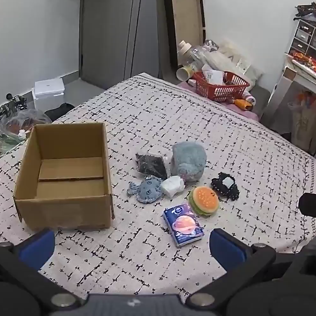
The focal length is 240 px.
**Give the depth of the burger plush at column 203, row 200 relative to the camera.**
around 0.436 metres

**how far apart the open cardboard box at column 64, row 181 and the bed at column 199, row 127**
around 0.403 metres

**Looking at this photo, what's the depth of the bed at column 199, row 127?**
around 0.674 metres

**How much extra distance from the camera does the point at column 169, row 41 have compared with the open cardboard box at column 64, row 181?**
around 0.450 metres

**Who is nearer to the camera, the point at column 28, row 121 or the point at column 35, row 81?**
the point at column 28, row 121

